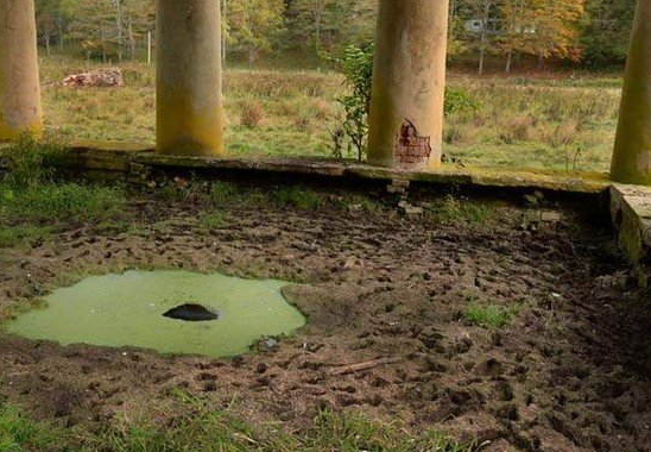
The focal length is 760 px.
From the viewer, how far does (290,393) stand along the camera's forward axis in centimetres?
413

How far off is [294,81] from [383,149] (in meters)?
18.7

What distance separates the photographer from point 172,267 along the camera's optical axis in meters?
6.69

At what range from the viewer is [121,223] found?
316 inches

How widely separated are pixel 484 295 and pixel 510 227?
2.46 metres

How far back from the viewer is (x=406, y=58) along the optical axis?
851 centimetres

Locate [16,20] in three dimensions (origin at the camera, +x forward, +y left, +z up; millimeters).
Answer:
(9982, 4078, 2700)

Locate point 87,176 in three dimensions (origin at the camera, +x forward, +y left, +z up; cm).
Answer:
(987, 311, 64)

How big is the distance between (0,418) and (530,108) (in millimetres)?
17817

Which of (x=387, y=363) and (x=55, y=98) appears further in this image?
(x=55, y=98)

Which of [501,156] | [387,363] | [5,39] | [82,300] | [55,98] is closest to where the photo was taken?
[387,363]

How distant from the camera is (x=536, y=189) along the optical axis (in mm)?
8316

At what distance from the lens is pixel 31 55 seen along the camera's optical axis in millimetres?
10222

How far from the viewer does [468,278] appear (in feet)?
21.0

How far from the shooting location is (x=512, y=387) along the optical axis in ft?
13.9

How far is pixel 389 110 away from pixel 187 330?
428cm

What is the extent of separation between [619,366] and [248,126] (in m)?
12.1

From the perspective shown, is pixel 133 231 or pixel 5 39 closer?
pixel 133 231

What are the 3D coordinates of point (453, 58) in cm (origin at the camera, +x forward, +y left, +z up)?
(4307, -704, 922)

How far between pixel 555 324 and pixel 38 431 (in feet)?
11.5

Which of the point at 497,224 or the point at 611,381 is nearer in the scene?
the point at 611,381

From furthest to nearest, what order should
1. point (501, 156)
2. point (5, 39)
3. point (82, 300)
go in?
point (501, 156) > point (5, 39) > point (82, 300)

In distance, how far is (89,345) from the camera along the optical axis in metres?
4.88
